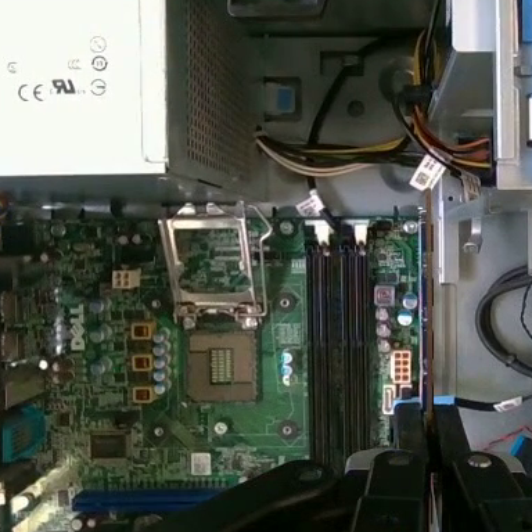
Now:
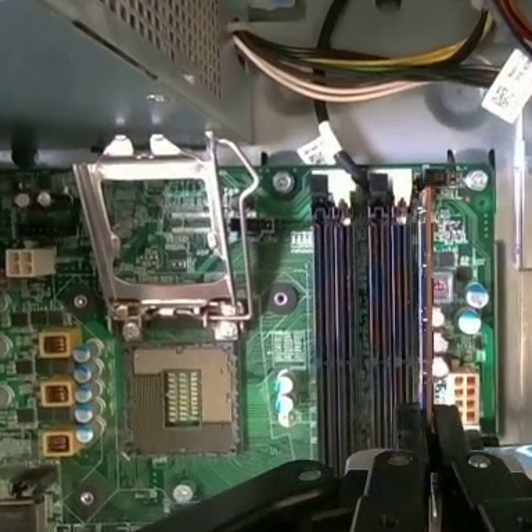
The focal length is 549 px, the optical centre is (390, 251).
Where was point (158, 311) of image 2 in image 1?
[206, 310]
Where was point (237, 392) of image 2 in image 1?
[256, 363]
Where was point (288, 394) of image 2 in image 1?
[289, 363]
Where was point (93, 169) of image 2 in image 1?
[169, 223]
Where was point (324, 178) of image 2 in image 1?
[312, 227]
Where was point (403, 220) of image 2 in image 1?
[363, 253]
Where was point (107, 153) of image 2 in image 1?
[179, 213]
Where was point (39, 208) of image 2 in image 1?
[132, 244]
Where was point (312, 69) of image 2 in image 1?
[305, 158]
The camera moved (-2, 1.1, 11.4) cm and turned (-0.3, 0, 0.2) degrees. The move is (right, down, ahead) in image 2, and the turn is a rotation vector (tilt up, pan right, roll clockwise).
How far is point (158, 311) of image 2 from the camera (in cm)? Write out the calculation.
Same point in image 1: (206, 310)
Lens distortion: small
With the camera's turn undone = (206, 310) rotated by (0.3, 0, -0.2) degrees = (206, 308)
Parallax in x = 206 - 158 = 48 px
Pixels from centre = 206 - 390 = -184 px
Depth = (focal length * move right - pixels from centre * move ahead) / parallax = (549 * (-2) - (-184) * 11.4) / 48 = (-1098 - (-2097.6)) / 48 = 999.6 / 48 = 20.8 cm
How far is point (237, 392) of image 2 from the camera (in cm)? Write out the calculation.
Same point in image 1: (256, 363)
Lens distortion: small
With the camera's turn undone = (256, 363) rotated by (0.3, 0, -0.2) degrees = (257, 360)
Parallax in y = 360 - 392 = -32 px
Pixels from centre = 360 - 251 = 109 px
Depth = (focal length * move down - pixels from centre * move ahead) / parallax = (549 * 1.1 - 109 * 11.4) / (-32) = (603.9 - 1242.6) / (-32) = -638.7 / (-32) = 20.0 cm
